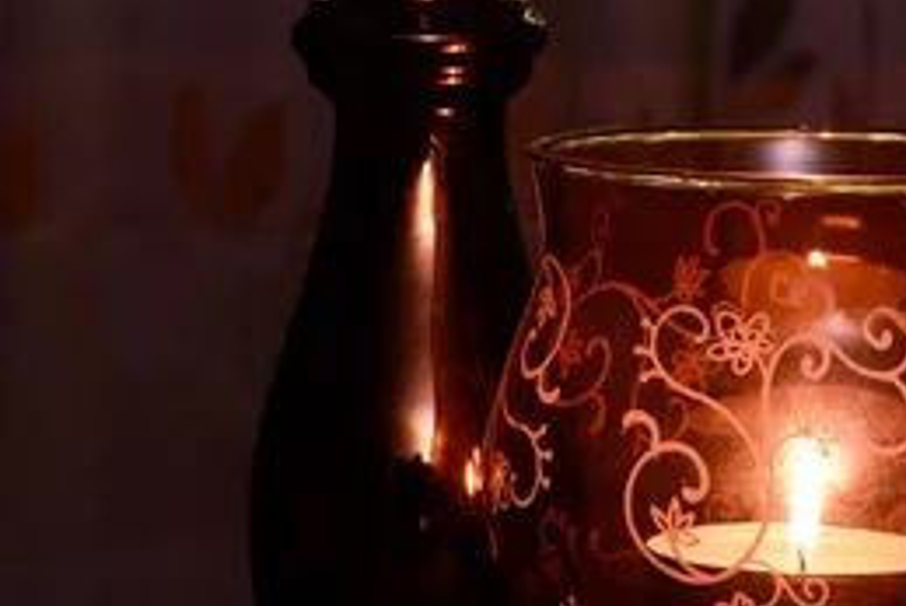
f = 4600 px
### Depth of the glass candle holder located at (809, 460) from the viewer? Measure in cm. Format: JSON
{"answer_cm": 64.7}

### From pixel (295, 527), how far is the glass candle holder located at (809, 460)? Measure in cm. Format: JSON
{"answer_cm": 9.0}

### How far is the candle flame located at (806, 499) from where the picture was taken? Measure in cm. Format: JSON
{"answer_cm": 64.4}

